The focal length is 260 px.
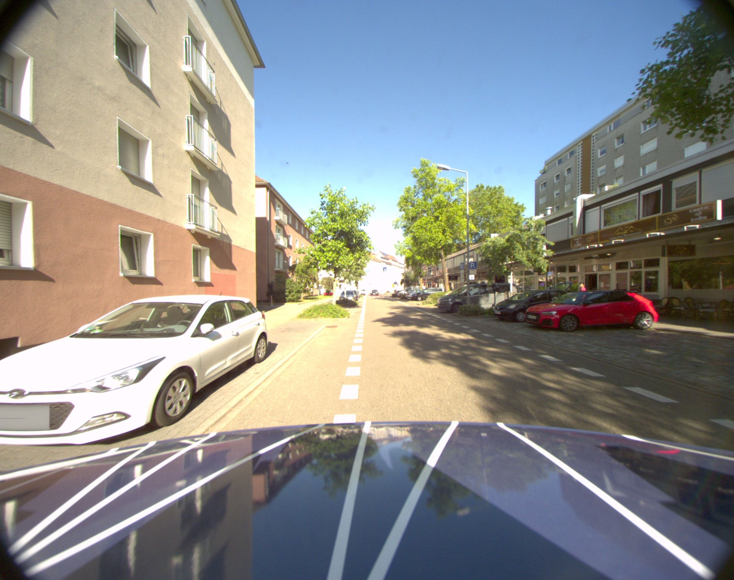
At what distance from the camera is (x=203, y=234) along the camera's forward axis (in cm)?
990

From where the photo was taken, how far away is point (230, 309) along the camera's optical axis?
16.0 ft

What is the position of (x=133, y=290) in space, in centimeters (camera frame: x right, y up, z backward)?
(-659, 6, -724)

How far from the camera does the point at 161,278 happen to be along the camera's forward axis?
27.1 ft

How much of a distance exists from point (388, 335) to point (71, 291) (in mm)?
8392

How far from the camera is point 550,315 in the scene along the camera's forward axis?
30.3 ft

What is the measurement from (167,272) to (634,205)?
22.9 meters

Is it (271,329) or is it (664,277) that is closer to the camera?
(271,329)

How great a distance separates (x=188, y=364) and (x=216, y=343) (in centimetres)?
67

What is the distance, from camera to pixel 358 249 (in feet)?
55.4

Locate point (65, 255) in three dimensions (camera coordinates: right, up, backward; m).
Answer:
(-6.59, 0.81, -5.60)

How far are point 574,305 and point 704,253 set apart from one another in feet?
25.3

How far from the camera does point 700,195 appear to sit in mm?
11272

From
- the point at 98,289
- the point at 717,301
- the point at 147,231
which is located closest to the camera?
the point at 98,289

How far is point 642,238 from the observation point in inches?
539

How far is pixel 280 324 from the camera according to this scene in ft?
40.6

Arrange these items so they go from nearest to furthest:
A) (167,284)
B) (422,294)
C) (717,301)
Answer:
1. (167,284)
2. (717,301)
3. (422,294)

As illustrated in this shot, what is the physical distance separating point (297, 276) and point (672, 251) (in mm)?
29010

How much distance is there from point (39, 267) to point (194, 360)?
4.78 meters

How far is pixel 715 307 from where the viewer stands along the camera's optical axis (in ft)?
32.4

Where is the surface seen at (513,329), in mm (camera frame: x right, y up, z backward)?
(6026, -1515, -10710)

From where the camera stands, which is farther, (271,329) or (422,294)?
(422,294)

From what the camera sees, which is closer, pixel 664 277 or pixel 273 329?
pixel 273 329
